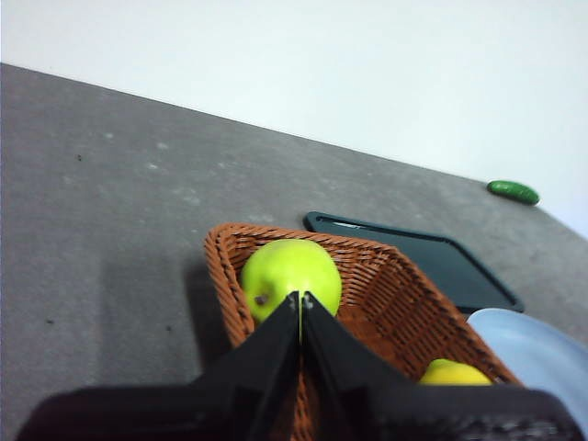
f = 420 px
Hey, quick one: is the lemon at (454, 373) or the basket at (386, 294) closer to the gripper's fingertips? the lemon
To reach the green apple at (289, 275), which vertical direction in the picture must the lemon at (454, 373) travel? up
Horizontal direction for moving the green apple at (289, 275) to the basket at (386, 294)? (left/right) right
